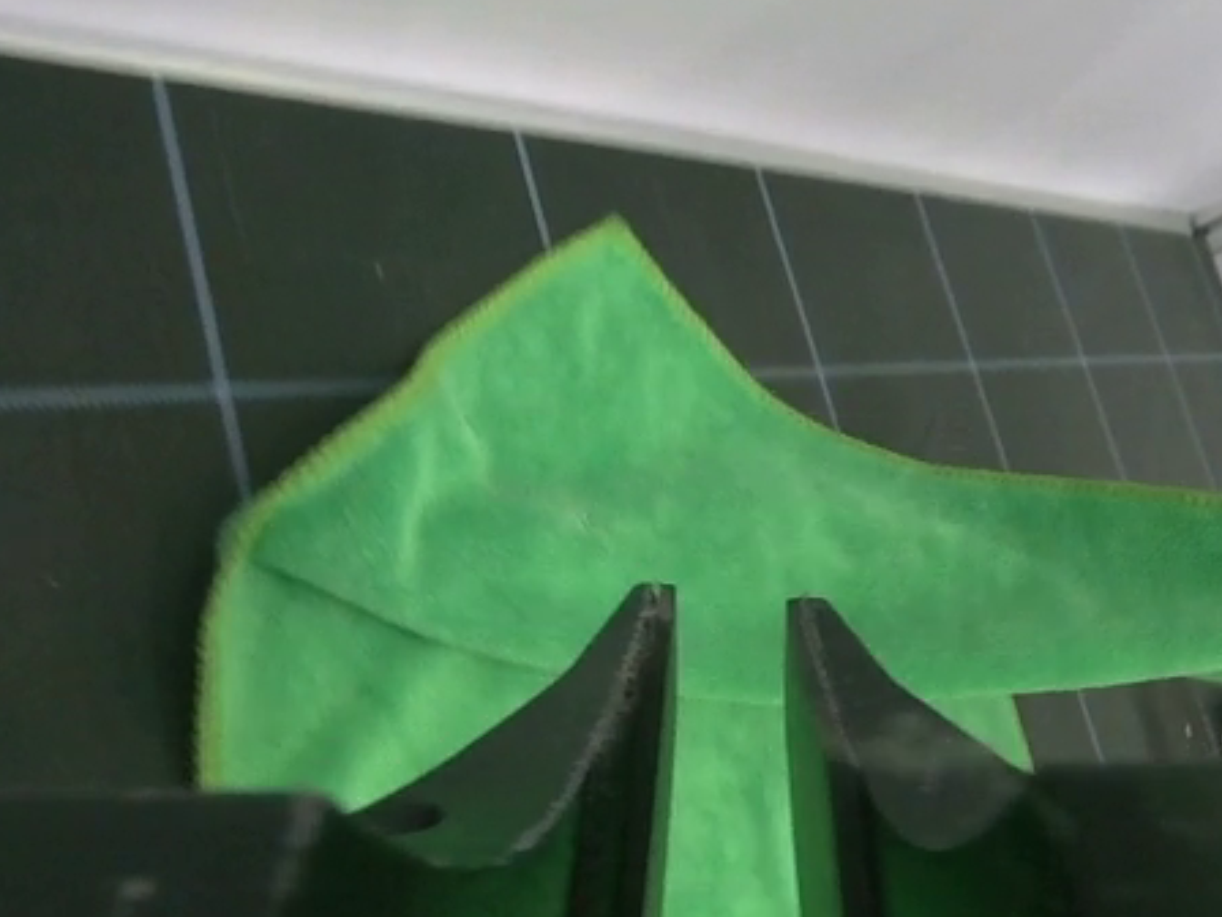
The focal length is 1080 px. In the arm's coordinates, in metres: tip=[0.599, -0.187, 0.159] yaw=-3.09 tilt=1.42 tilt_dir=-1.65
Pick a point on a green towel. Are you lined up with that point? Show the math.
Green towel: at (576, 446)
Spot straight below the gripper: (344, 786)
Gap right in the image ≈ 0.048 m
Gap up in the image ≈ 0.105 m
Image right, in the arm's axes = (cos(yaw), sin(yaw)) = (cos(-3.09), sin(-3.09)) = (-0.999, -0.052)
Image up, in the arm's axes = (-sin(yaw), cos(yaw)) = (0.052, -0.999)
Move = gap right · image right + gap up · image up = 0.048 · (-0.999, -0.052) + 0.105 · (0.052, -0.999) = (-0.042, -0.107) m
Target = tip + move = (0.599, -0.187) + (-0.042, -0.107) = (0.557, -0.294) m
Distance to move = √((-0.042)² + (-0.107)²) = 0.115 m
Lined up (within 0.02 m)? 0.115 ≥ 0.02, so no
